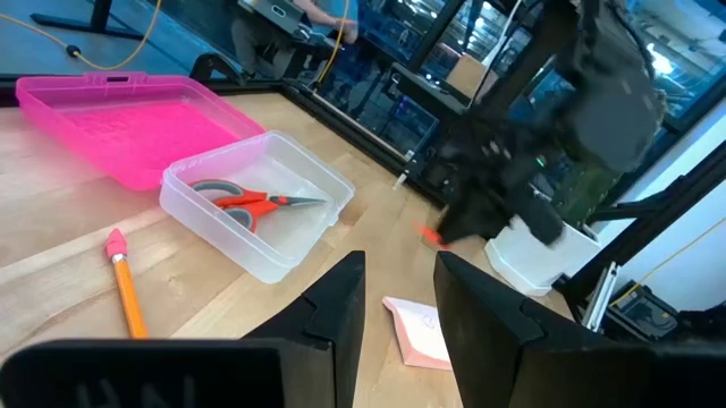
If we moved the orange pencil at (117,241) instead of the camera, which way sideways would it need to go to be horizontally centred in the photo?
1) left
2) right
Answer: 2
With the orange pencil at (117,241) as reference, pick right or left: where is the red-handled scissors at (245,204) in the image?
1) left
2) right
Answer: 2
